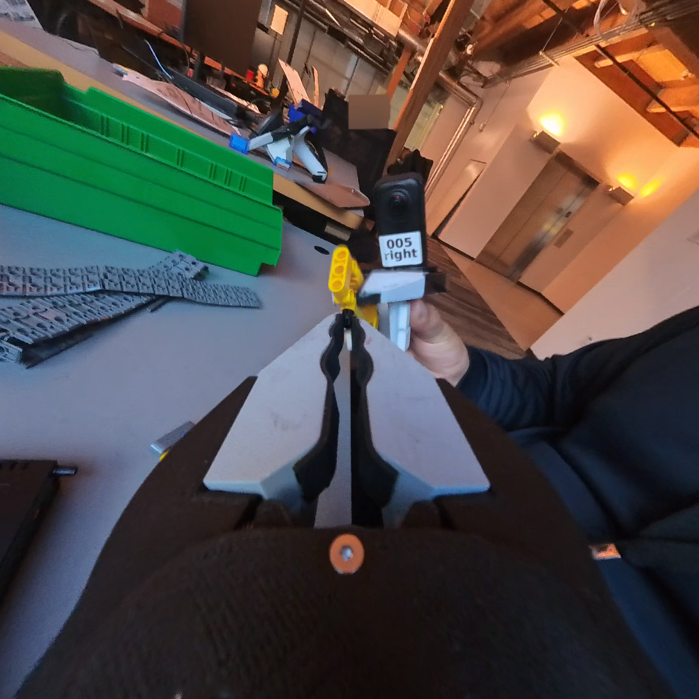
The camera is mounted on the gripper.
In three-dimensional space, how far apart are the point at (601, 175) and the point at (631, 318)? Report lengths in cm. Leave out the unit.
359.5
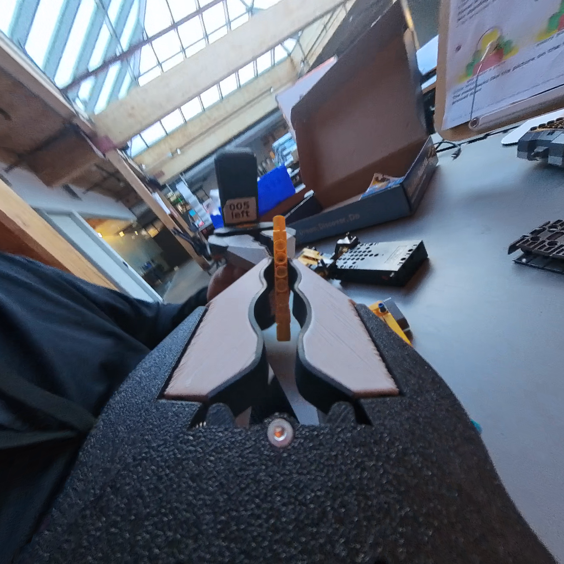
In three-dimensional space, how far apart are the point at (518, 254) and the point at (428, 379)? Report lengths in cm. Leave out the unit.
23.2
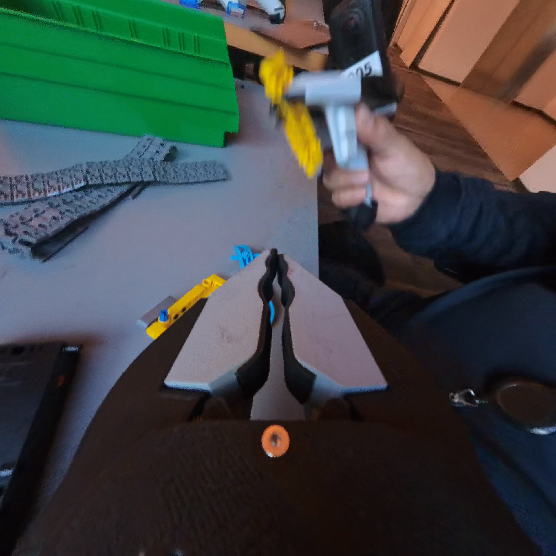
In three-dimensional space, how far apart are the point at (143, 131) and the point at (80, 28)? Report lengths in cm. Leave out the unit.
9.8
